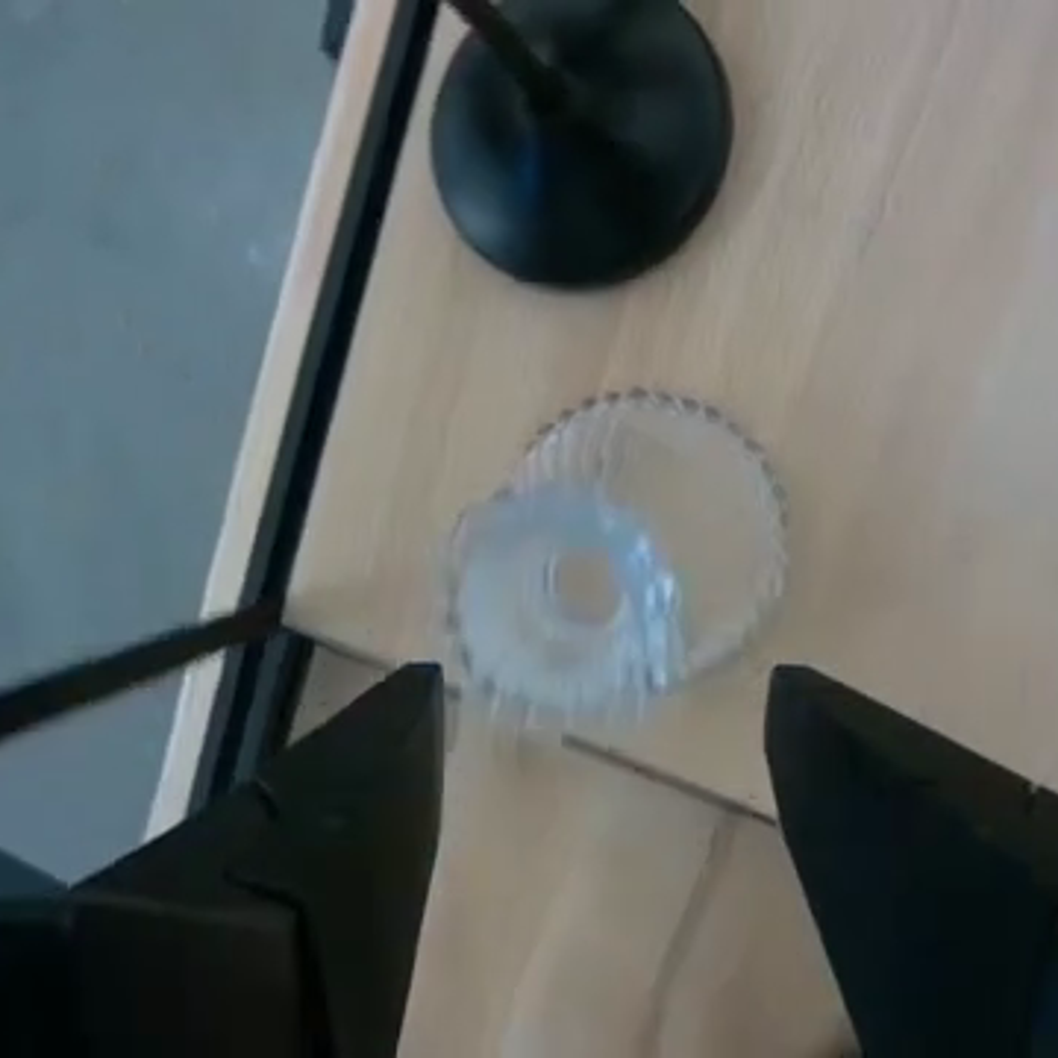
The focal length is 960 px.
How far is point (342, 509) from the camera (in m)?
0.245
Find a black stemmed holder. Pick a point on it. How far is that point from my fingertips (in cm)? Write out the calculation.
Where the fingertips would meet: at (611, 705), depth ~ 11.0 cm
Black stemmed holder: at (583, 101), depth ~ 20.0 cm
Forward = object depth - fingertip depth = 20.0 - 11.0 = 9.0 cm
Right of the fingertips ~ 0.3 cm
Down from the fingertips ~ -11.1 cm
Total distance = sqrt(forward**2 + right**2 + down**2) = sqrt(9.0**2 + 0.3**2 + (-11.1)**2) = 14.3 cm
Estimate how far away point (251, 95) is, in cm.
119.2
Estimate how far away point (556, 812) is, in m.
0.285
